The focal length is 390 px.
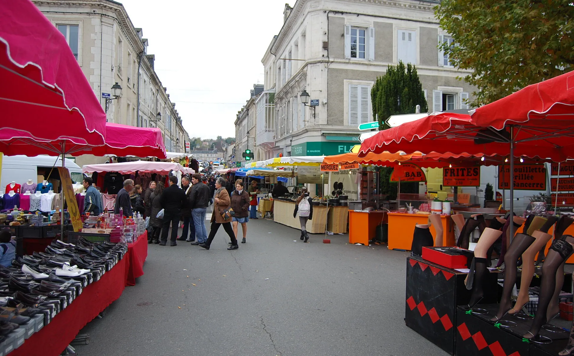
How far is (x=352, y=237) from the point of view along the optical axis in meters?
10.9

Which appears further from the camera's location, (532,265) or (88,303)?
(88,303)

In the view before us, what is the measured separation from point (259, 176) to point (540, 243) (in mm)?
20908

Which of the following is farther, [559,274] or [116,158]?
[116,158]

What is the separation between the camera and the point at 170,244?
402 inches

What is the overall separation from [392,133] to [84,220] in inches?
214

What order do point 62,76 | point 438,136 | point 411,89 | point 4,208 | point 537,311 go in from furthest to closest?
point 411,89 > point 4,208 > point 438,136 > point 537,311 > point 62,76

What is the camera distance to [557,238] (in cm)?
417

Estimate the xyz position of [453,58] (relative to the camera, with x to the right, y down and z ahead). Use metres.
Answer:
(4.70, -3.37, 10.91)

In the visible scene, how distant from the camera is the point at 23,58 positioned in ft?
5.70

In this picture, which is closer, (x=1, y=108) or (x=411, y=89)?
(x=1, y=108)

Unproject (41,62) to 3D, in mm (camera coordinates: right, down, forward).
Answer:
(-1205, -566, 1894)

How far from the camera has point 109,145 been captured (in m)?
6.13

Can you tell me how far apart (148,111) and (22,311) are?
32.4 m

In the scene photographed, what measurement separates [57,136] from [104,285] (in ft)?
6.04

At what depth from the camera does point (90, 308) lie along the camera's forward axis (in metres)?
4.18

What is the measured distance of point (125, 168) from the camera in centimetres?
1287

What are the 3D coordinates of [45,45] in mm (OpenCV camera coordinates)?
(-1230, -675, 1970)

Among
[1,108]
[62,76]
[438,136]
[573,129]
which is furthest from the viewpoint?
[438,136]

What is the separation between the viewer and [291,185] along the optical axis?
80.3ft

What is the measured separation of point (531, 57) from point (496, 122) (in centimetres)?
653

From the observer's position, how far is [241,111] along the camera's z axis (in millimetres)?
57375

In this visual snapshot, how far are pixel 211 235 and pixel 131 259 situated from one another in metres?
3.35
